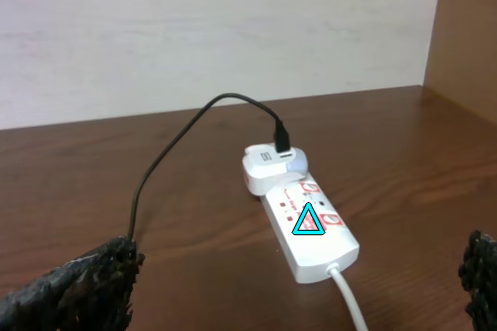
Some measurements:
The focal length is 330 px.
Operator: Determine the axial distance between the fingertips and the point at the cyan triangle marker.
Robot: 18.7cm.
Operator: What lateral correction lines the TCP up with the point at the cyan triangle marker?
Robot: 1.4cm right.
